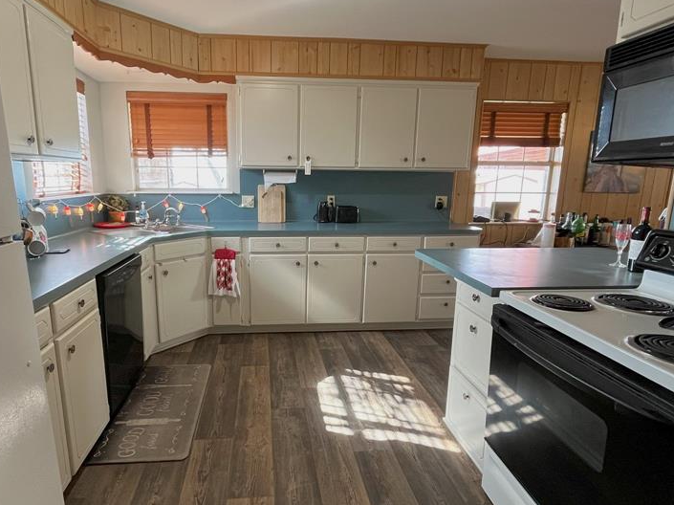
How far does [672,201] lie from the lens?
1747 mm

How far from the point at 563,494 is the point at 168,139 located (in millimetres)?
3571

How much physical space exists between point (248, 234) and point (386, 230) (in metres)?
1.15

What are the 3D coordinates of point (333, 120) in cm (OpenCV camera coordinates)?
(-5, -112, 339)

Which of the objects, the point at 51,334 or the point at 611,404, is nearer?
the point at 611,404

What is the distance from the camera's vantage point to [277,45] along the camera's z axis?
126 inches

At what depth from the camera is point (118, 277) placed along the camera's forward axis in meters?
2.01

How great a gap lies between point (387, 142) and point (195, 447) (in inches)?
107

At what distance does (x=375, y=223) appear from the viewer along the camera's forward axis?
12.6 feet

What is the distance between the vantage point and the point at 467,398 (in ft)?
6.59

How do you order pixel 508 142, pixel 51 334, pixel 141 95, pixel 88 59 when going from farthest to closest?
pixel 508 142 > pixel 141 95 > pixel 88 59 > pixel 51 334

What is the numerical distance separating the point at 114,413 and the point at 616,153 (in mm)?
2538

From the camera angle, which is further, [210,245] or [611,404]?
[210,245]

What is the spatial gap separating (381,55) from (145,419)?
3.20m

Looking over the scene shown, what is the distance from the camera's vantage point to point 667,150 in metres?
1.31

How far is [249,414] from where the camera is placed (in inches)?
87.5

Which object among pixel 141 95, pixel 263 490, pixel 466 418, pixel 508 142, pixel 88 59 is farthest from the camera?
pixel 508 142

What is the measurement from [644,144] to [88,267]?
2.19 meters

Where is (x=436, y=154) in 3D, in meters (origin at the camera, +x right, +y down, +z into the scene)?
(0.84, -0.86, 3.60)

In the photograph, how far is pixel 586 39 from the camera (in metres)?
3.38

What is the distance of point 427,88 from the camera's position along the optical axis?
350 centimetres

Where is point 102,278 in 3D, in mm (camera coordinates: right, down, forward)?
(-1166, 128, 1850)

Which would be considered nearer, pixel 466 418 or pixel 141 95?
pixel 466 418
